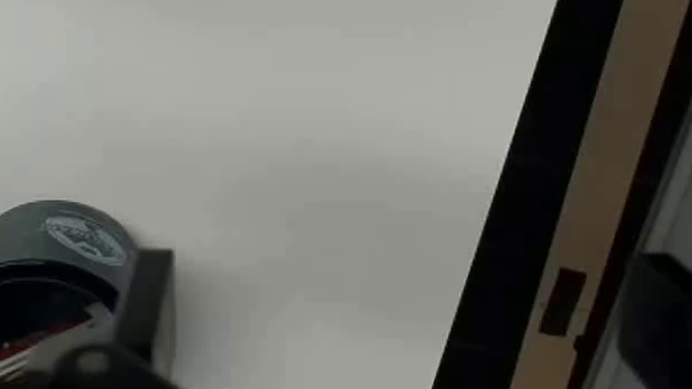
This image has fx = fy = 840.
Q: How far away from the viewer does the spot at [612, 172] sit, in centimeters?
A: That's 153.2 centimeters.
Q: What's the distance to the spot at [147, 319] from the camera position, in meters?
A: Estimated at 0.126 meters.
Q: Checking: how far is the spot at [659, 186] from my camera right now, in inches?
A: Looks like 61.4 inches.
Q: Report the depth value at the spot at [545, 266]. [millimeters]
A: Looks like 1567 millimeters.
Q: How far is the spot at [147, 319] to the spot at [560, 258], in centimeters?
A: Somewhere around 150.0 centimeters.
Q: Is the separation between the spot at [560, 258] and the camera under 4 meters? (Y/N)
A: Y.
